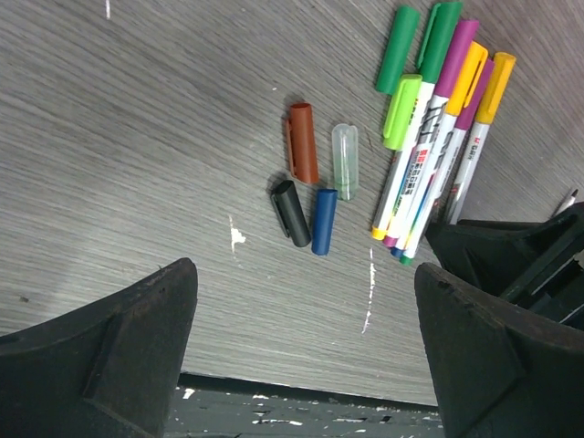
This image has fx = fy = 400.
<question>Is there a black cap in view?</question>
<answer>yes</answer>
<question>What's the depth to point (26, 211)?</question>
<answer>roughly 0.178 metres</answer>
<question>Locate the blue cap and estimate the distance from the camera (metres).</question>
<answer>(323, 221), 0.226 metres</answer>
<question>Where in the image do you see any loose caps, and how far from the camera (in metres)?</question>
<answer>(304, 146), 0.202 metres</answer>
